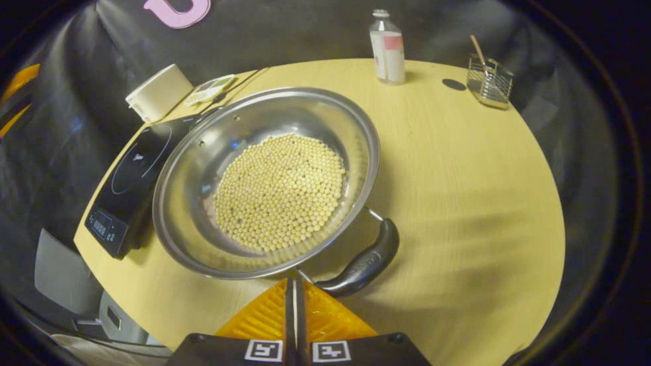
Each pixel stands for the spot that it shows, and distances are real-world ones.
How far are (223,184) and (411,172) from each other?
25.7 centimetres

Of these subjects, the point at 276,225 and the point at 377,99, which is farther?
the point at 377,99

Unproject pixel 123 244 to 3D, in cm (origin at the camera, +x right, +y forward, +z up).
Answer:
(-30.5, 20.0, -10.3)

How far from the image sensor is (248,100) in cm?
28.3

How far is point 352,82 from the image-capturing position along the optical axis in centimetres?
41.7

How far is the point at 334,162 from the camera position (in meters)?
0.264

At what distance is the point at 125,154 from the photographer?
0.335 metres

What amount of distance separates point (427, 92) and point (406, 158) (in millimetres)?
217

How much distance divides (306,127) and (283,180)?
9.3 centimetres

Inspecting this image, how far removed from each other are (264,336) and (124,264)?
0.384 meters

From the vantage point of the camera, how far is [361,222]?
9.11 inches

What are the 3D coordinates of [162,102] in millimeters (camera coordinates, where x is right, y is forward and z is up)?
(-506, 485, 310)

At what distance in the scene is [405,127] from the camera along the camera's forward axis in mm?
312

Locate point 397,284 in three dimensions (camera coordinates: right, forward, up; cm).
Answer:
(7.7, 18.4, -11.4)

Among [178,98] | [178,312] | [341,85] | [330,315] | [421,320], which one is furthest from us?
[178,98]

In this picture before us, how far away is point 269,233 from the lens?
228 mm

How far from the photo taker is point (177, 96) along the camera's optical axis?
21.18 inches

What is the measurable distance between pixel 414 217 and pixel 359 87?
0.324m

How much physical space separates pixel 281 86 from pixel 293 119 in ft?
0.792

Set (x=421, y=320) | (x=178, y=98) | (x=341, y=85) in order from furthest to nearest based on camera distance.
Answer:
(x=178, y=98) > (x=341, y=85) > (x=421, y=320)

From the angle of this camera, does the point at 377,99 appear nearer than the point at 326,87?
Yes

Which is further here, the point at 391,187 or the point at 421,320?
the point at 391,187

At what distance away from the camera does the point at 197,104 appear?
495mm
